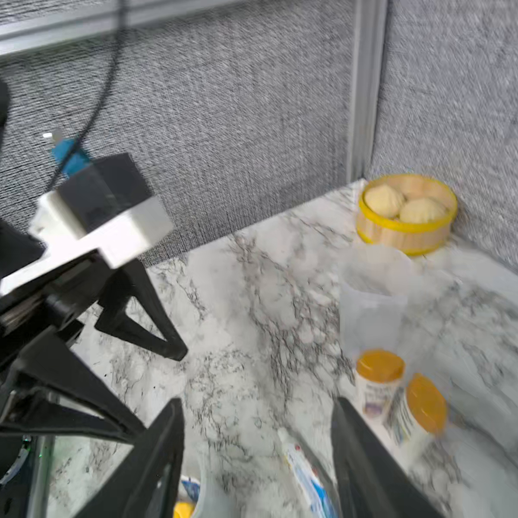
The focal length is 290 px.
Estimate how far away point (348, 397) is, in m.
0.365
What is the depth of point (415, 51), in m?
0.545
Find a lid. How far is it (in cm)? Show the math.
Location: (380, 365)
Endpoints: (356, 366), (404, 366)
Size in pixels = 404 - 356 = 48 px
Physical size ~ 4.2 cm
Depth = focal length * physical size / size in pixels = 290 * 4.2 / 48 = 25.4 cm
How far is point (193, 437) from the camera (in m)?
0.360
